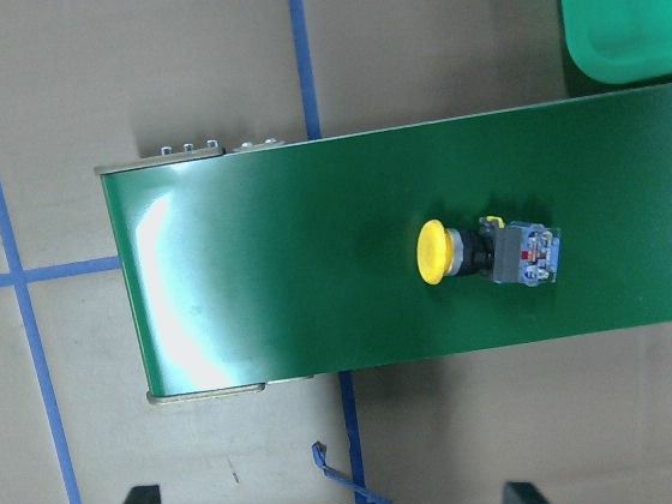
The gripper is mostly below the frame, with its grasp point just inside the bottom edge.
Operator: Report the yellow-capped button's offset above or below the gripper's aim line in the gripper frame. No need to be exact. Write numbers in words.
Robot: up by seven centimetres
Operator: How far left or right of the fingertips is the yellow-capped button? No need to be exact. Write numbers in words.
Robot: right by seven centimetres
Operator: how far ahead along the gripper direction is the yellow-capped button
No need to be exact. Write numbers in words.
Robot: seventeen centimetres
